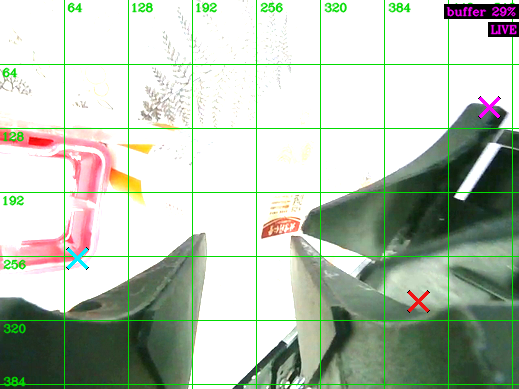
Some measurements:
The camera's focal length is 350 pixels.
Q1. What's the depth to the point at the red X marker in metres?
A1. Approximately 0.128 meters.

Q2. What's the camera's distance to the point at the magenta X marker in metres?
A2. Roughly 0.186 meters.

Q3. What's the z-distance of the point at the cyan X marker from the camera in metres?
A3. It's 0.179 meters away.

